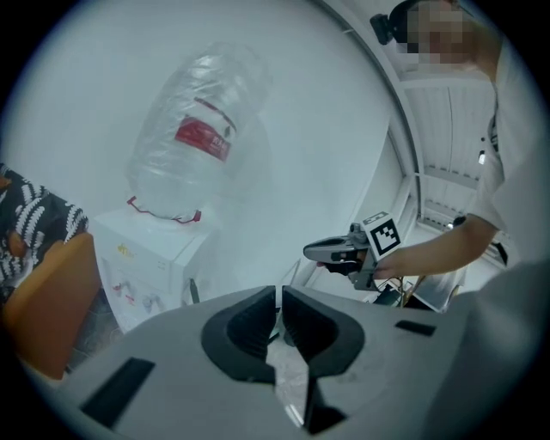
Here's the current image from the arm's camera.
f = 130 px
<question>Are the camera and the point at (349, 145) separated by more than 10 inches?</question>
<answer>yes</answer>
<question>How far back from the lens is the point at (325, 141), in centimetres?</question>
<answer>Somewhere near 71.6 centimetres.</answer>
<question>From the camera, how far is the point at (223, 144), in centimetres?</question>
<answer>It's 29.3 centimetres away.</answer>
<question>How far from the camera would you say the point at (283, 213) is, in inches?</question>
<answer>It's 30.8 inches away.</answer>
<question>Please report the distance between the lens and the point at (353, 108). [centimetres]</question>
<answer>About 70.4 centimetres from the camera.</answer>
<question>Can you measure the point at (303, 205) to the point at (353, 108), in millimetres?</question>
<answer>Best guess: 854 millimetres.</answer>
